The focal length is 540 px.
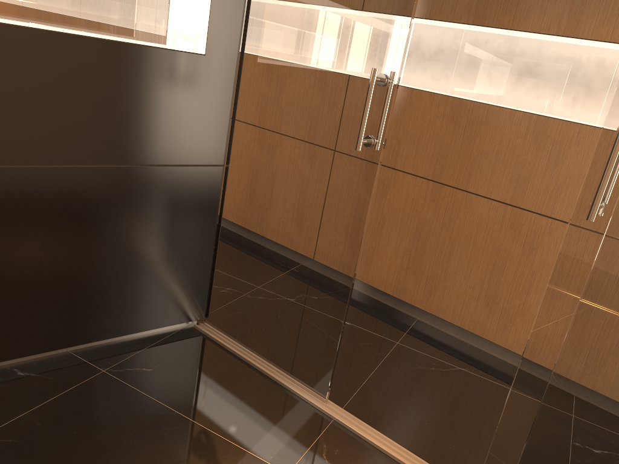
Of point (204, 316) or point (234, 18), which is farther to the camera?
point (204, 316)

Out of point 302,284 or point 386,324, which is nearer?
point 302,284

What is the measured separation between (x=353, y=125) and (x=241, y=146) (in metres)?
0.66

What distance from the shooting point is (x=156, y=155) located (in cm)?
245

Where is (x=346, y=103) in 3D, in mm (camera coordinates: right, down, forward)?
(151, -529, 2209)

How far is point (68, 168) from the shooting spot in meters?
2.22

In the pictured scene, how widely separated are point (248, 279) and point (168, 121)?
861mm

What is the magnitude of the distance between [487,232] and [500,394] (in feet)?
3.00

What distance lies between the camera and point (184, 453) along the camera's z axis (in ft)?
6.86

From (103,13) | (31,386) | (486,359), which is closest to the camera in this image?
(103,13)

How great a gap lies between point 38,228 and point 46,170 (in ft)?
0.83

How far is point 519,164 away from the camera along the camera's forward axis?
2991mm

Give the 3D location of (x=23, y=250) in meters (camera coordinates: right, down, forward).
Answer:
(-1.18, 0.08, 2.22)

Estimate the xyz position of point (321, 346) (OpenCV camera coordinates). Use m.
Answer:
(0.05, 0.53, 2.48)

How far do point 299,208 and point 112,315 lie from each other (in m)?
1.06

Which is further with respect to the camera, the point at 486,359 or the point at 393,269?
the point at 393,269

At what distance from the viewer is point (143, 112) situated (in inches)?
92.2

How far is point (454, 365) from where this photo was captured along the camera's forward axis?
3.11m

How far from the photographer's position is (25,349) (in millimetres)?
2377

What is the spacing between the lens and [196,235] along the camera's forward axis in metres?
2.76

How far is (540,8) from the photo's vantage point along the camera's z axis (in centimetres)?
281

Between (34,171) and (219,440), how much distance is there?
51.8 inches

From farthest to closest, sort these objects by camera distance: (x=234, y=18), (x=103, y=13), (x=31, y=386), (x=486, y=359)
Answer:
(x=486, y=359) → (x=234, y=18) → (x=31, y=386) → (x=103, y=13)
